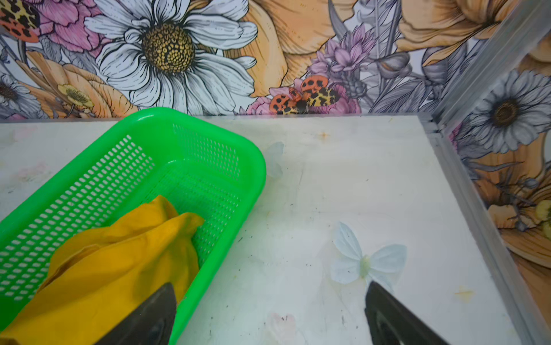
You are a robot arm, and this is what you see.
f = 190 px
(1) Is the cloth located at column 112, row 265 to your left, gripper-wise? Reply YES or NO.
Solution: YES
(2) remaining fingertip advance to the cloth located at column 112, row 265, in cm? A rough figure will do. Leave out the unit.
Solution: 10
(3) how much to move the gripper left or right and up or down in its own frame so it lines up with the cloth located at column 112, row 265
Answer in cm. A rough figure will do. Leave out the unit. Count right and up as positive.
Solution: (-18, -9)
